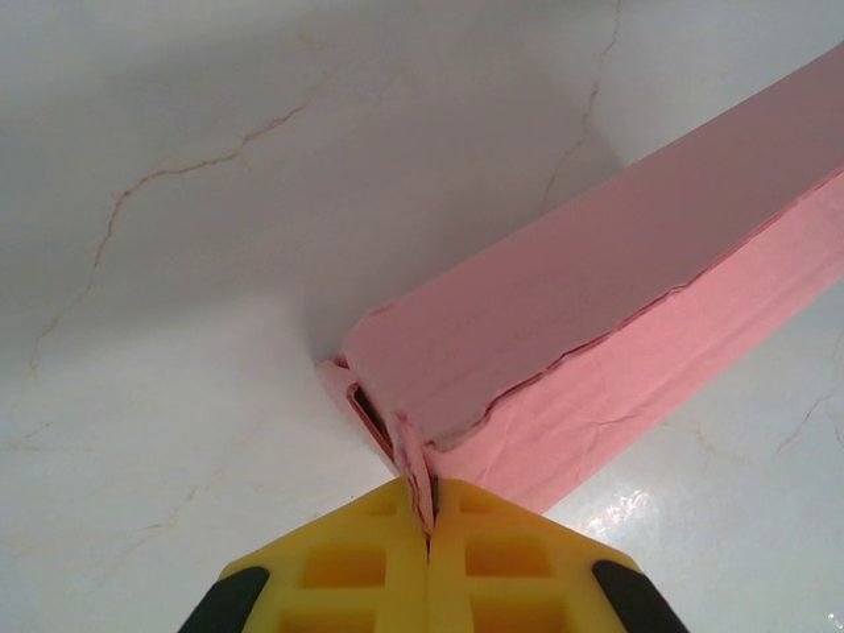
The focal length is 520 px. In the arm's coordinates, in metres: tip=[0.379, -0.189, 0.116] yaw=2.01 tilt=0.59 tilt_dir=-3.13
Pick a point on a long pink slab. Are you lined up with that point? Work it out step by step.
Long pink slab: at (508, 361)
Spot straight below the gripper: (358, 434)
Gap right in the image: about 0.013 m
Gap up in the image: about 0.026 m
Image right, in the arm's axes = (cos(yaw), sin(yaw)) = (cos(2.01), sin(2.01)) = (-0.425, 0.905)
Image up, in the arm's axes = (-sin(yaw), cos(yaw)) = (-0.905, -0.425)
Move = gap right * image right + gap up * image up = 0.013 * (-0.425, 0.905) + 0.026 * (-0.905, -0.425) = (-0.029, 0.001) m
Target = tip + move = (0.379, -0.189) + (-0.029, 0.001) = (0.350, -0.188) m
Distance to move = sqrt((-0.029)^2 + 0.001^2) = 0.029 m
Lined up (within 0.02 m)? 0.029 >= 0.02, so no
